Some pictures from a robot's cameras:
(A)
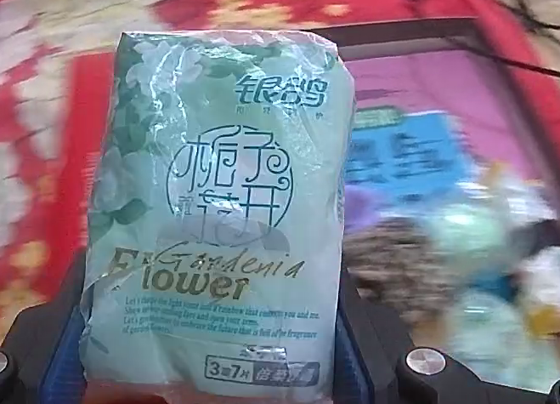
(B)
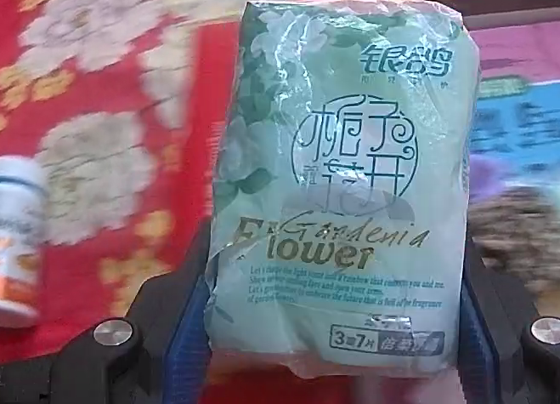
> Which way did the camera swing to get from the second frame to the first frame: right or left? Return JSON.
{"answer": "right"}
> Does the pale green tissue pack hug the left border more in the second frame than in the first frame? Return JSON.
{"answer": "no"}
